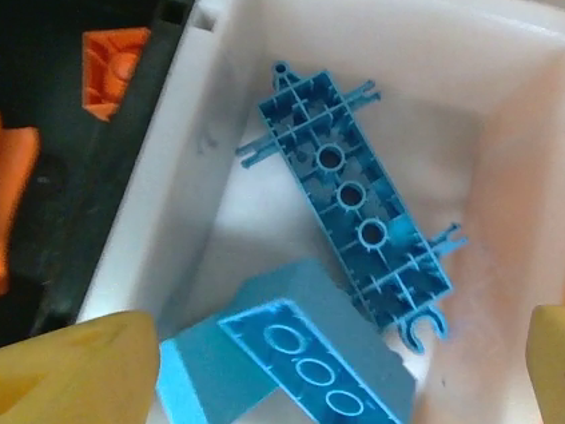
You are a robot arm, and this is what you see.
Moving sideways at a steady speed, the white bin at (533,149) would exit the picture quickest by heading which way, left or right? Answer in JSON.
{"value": "right"}
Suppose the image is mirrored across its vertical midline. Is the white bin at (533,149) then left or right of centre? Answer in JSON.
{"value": "left"}
